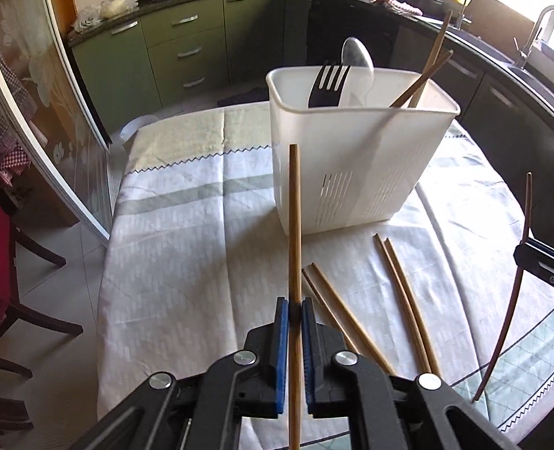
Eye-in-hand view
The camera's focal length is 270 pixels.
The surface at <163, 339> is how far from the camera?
Depth: 22.2 cm.
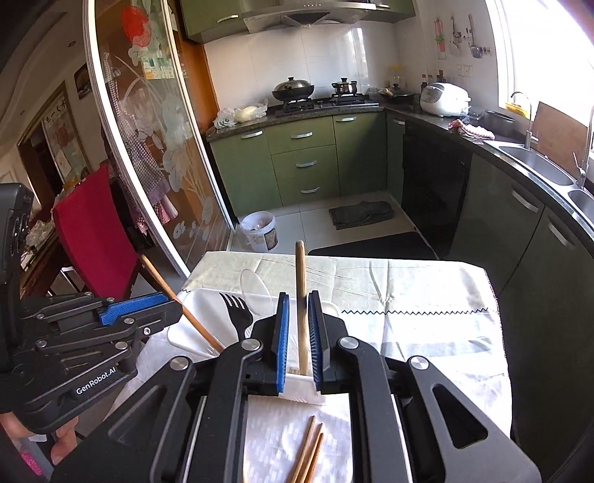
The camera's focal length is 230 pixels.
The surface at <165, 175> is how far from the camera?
Depth: 91.1 cm.
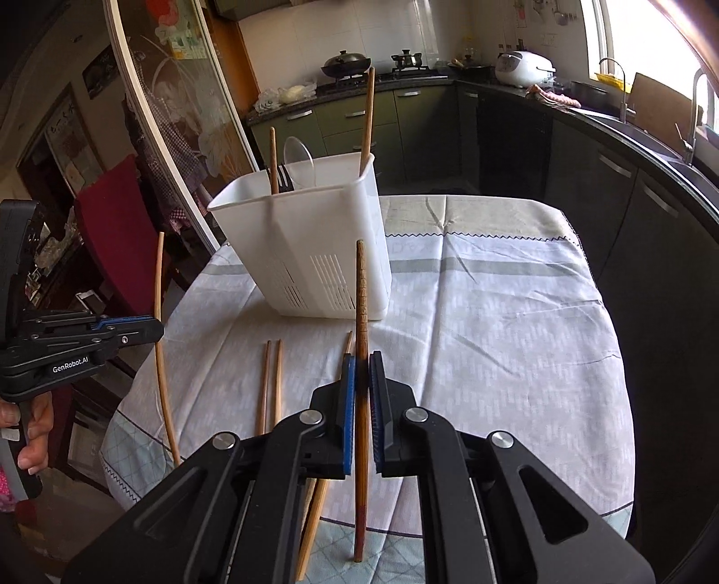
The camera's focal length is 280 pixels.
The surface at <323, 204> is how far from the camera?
Depth: 18.3 cm.
